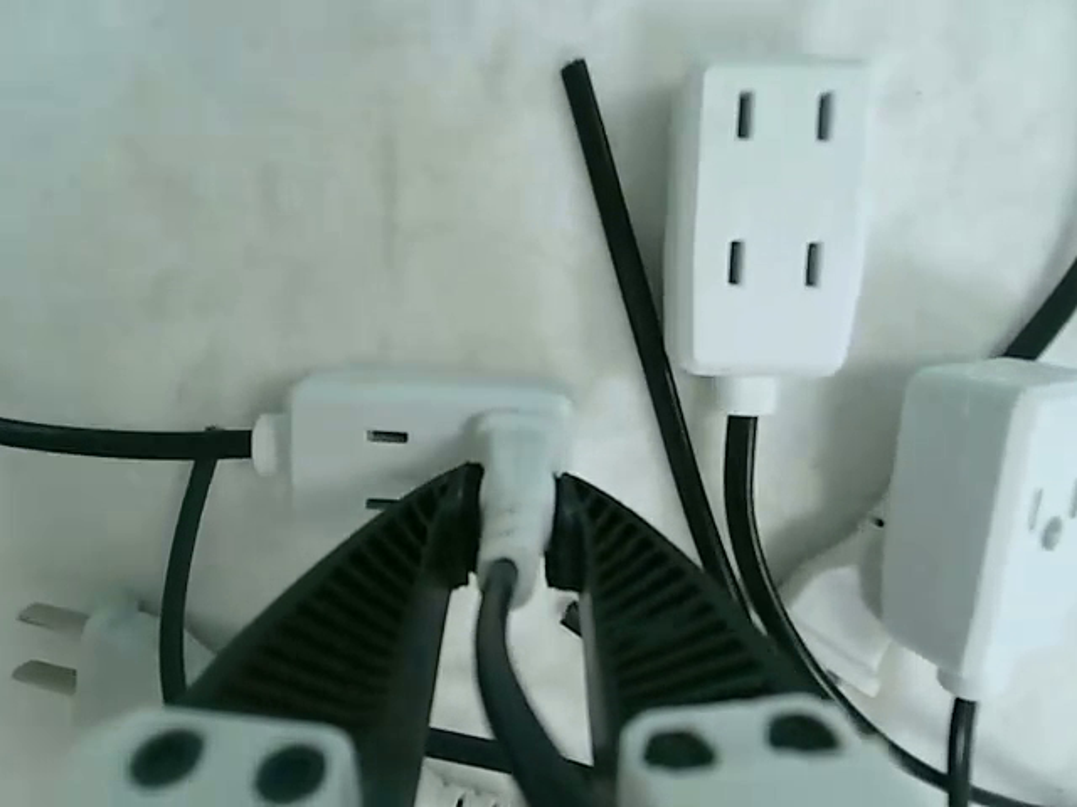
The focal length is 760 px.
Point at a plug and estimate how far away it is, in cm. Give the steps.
Location: (764, 234)
Edge pixels: (760, 413), (770, 63)
Span in pixels = sqrt((770 - 760)**2 + (413 - 63)**2) = 350 px
Physical span ~ 5.5 cm
Depth = focal length * physical span / span in pixels = 760 * 5.5 / 350 = 11.9 cm
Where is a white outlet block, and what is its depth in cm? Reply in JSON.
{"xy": [360, 436], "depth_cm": 14.4}
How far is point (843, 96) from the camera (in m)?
0.113
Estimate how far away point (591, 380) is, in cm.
14.7
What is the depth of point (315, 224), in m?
0.147
